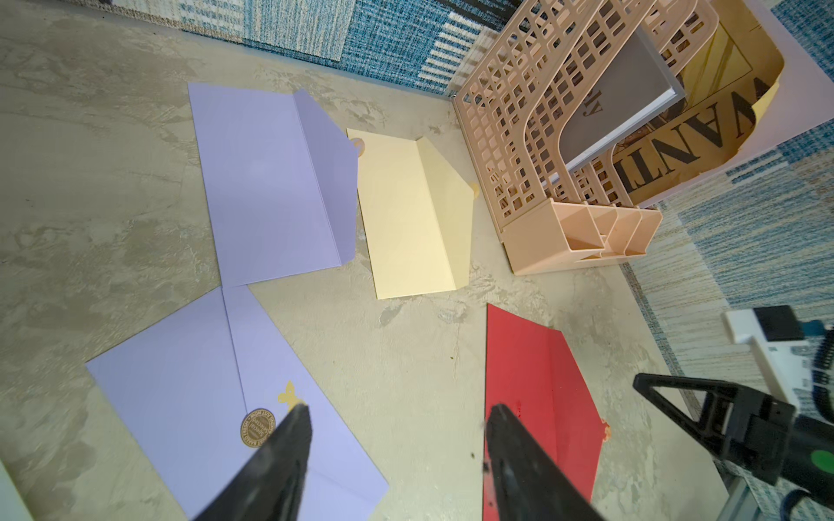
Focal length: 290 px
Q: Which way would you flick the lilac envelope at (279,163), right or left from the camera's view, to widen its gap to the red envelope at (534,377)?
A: left
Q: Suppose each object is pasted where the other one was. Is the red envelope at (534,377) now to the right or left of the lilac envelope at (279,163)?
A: left
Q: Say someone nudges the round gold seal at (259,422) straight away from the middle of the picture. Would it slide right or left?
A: left
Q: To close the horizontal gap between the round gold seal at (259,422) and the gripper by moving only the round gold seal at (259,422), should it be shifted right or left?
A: right
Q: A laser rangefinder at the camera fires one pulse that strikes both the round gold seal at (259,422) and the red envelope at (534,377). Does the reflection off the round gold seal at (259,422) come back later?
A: no
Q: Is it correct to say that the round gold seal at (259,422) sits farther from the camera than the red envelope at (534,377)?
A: no
